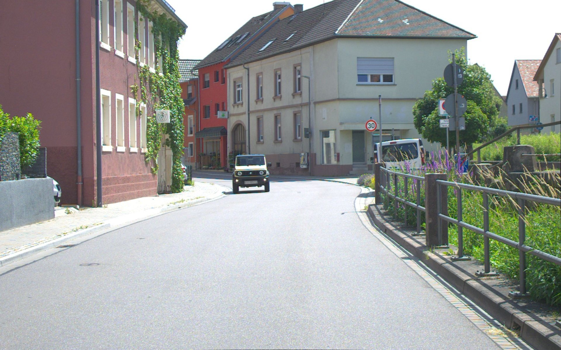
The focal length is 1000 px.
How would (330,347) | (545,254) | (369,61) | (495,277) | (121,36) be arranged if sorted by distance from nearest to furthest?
(330,347)
(545,254)
(495,277)
(121,36)
(369,61)

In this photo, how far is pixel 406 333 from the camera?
861cm

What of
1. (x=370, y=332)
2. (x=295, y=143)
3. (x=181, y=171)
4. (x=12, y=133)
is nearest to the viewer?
(x=370, y=332)

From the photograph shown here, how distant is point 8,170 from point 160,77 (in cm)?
1859

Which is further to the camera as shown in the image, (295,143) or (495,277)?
(295,143)

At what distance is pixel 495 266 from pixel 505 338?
287cm

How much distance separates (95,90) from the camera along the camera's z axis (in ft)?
95.3

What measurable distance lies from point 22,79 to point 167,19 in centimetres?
1189

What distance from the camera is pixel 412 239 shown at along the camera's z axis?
16.8 meters

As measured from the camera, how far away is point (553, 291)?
29.5 ft

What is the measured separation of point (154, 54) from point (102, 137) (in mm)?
9083

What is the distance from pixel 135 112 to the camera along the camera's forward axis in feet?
111

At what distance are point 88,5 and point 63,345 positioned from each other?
72.9 ft

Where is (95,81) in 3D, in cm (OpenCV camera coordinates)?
(-531, -261, 2905)

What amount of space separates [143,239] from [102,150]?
37.8 ft

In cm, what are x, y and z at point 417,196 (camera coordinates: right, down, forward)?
(258, 47, 1869)

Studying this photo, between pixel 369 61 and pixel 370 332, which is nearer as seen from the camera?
pixel 370 332

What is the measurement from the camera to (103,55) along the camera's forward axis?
2934 centimetres

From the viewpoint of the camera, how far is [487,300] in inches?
401

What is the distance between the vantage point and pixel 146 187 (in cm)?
3545

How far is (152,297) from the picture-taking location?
34.9 ft

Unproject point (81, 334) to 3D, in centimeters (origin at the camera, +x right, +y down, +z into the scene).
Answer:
(-170, 140, 864)

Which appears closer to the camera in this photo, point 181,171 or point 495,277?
point 495,277
